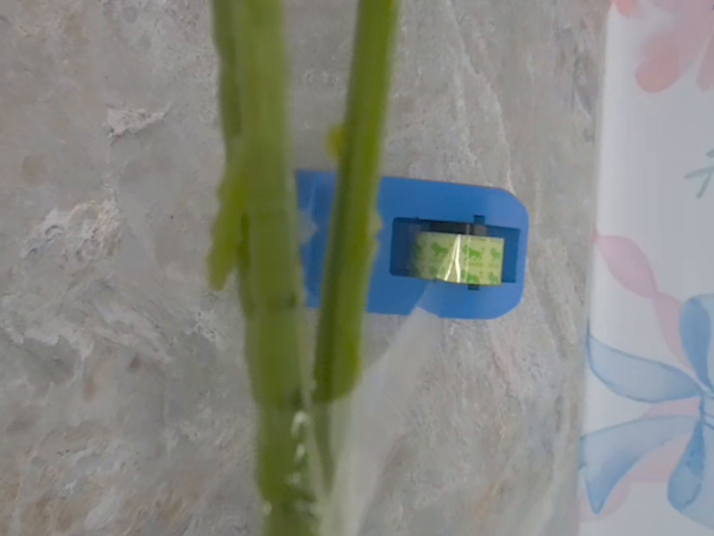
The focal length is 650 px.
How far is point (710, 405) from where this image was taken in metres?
0.43

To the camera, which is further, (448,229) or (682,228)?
(682,228)

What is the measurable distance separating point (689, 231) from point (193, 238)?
34.1 cm

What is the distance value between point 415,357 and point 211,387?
117mm

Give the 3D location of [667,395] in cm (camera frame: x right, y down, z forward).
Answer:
(20.7, 8.0, 45.2)

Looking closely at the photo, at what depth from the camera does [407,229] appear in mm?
265

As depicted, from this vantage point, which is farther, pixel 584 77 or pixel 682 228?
pixel 682 228

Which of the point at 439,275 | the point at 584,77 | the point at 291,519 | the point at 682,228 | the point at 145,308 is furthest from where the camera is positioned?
the point at 682,228

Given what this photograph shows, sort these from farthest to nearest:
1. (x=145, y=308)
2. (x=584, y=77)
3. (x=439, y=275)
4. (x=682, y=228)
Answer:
(x=682, y=228) > (x=584, y=77) > (x=439, y=275) > (x=145, y=308)

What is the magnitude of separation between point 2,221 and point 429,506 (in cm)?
25.1

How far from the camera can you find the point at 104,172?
21.2 centimetres

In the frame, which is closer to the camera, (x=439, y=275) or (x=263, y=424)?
(x=263, y=424)

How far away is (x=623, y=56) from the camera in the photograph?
0.45 metres

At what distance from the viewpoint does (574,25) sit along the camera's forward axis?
0.40 metres

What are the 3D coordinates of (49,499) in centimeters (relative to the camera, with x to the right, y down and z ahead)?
(-10.3, 7.2, 21.0)

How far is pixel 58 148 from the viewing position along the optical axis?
20.1 cm

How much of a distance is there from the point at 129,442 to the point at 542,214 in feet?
0.89

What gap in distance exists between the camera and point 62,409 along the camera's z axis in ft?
0.69

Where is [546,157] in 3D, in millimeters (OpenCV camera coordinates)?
(111, -62, 394)

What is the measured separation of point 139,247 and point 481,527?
26.3 cm

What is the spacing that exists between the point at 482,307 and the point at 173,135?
0.15m

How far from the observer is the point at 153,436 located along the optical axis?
9.22 inches

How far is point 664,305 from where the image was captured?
45.0 cm
